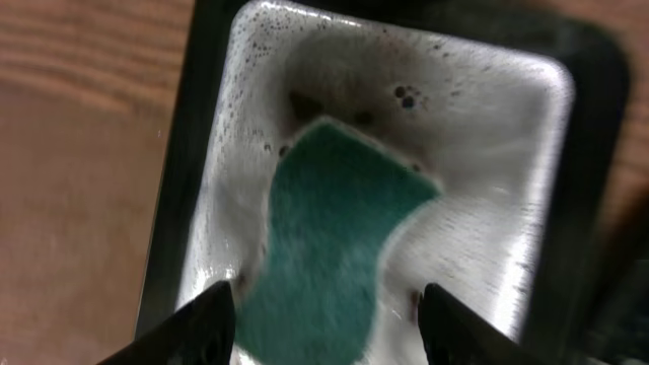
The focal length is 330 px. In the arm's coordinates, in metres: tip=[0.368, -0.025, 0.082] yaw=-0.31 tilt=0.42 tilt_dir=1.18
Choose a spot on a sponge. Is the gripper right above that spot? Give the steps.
Sponge: at (346, 193)
Where the gripper would land: (320, 252)
Offset right in the picture ≈ 0.011 m
Offset up in the picture ≈ 0.028 m
Picture right, in the arm's axes = (cos(yaw), sin(yaw)) = (cos(-0.31), sin(-0.31)) = (0.952, -0.305)
Picture up, in the arm's axes = (-sin(yaw), cos(yaw)) = (0.305, 0.952)
Move = offset right × picture right + offset up × picture up = 0.011 × (0.952, -0.305) + 0.028 × (0.305, 0.952) = (0.019, 0.023) m
New position = tip + move = (0.368, -0.025) + (0.019, 0.023) = (0.387, -0.002) m
Distance to move = √(0.019² + 0.023²) = 0.030 m
Lined up (within 0.02 m)? 0.030 ≥ 0.02, so no
